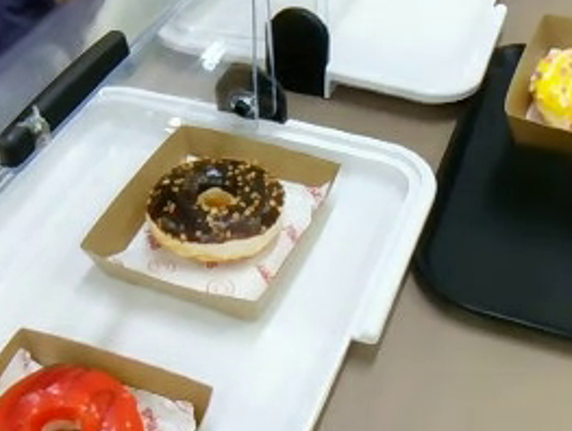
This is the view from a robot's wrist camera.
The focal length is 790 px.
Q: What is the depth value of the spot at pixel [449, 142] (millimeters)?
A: It's 627 mm away.
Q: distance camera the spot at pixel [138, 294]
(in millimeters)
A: Roughly 511 mm.
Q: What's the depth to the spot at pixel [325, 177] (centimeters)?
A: 56.7 cm.
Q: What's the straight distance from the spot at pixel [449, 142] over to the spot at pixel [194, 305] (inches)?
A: Approximately 10.0 in.
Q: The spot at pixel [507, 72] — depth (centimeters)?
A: About 69.5 cm.
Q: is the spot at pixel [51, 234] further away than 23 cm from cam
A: yes
